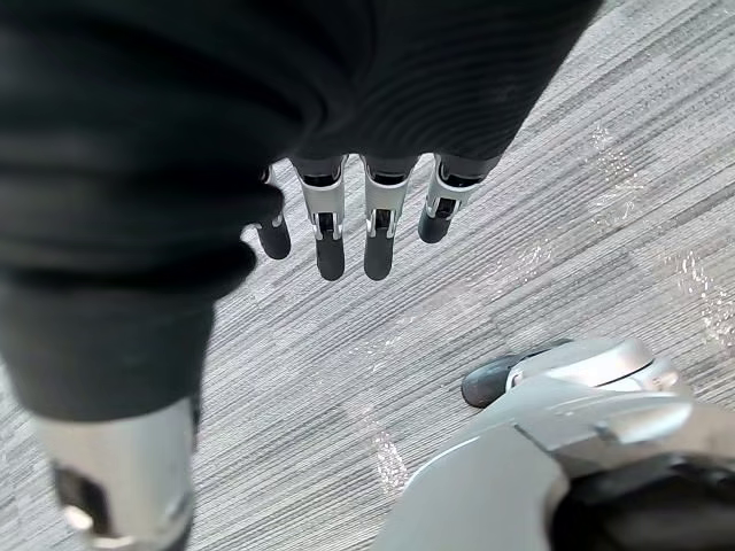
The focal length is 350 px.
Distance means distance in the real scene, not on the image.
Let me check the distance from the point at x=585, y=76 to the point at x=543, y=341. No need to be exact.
Roughly 400 millimetres
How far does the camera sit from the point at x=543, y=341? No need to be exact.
Roughly 510 millimetres
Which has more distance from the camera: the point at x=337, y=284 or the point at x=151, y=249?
The point at x=337, y=284
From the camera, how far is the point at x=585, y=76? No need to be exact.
Roughly 517 millimetres
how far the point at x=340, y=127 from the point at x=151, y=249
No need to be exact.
Roughly 37 millimetres
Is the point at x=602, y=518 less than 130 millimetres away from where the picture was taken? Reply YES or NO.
YES
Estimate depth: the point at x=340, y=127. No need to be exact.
Roughly 62 millimetres
